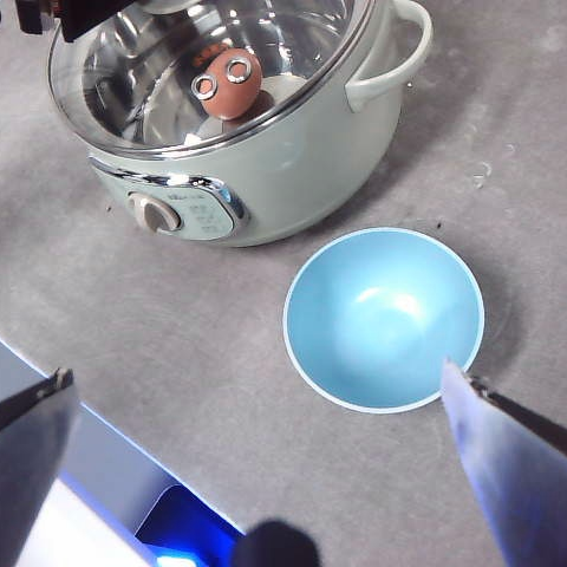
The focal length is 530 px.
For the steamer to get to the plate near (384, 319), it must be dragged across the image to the right.
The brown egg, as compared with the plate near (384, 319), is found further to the left in the image.
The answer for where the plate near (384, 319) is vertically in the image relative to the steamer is down.
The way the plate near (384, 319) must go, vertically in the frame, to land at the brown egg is up.
